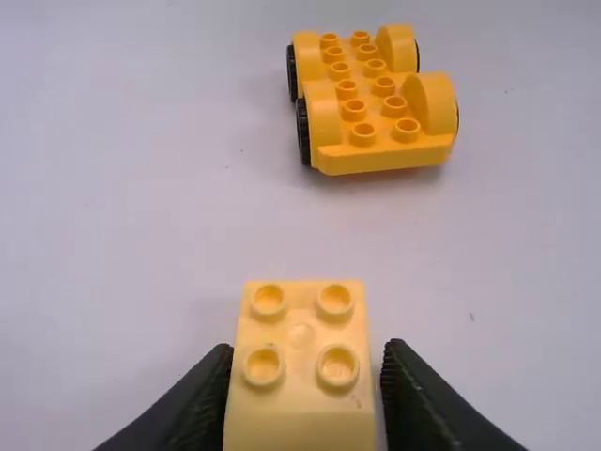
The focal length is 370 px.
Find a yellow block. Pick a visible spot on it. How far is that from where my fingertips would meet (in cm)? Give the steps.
Where the fingertips would meet: at (310, 362), depth ≈ 9.5 cm
Yellow block: at (301, 395), depth ≈ 8.0 cm
Forward = object depth − fingertip depth = 8.0 − 9.5 = -1.5 cm
Right of the fingertips ≈ -0.2 cm
Down from the fingertips ≈ 0.2 cm
Total distance = √(forward² + right² + down²) = √((-1.5)² + (-0.2)² + 0.2²) = 1.5 cm
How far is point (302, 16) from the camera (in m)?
0.259
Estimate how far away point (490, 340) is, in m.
0.105
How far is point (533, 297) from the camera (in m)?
0.114
